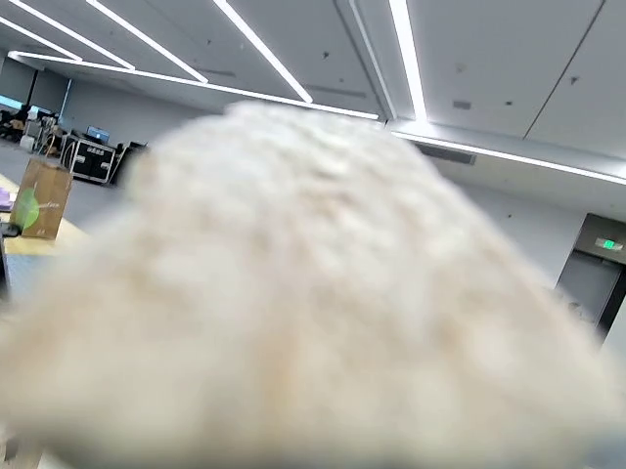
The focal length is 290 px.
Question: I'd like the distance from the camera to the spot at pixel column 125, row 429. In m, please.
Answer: About 0.061 metres from the camera.

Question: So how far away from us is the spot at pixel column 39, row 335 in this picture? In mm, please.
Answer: Around 65 millimetres.

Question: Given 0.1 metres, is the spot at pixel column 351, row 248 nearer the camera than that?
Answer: Yes

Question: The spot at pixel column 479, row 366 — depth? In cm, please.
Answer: The depth is 7.0 centimetres.

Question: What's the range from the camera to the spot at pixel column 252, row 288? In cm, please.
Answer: About 7.6 centimetres.

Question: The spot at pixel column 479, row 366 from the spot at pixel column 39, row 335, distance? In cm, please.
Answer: ~10.0 centimetres

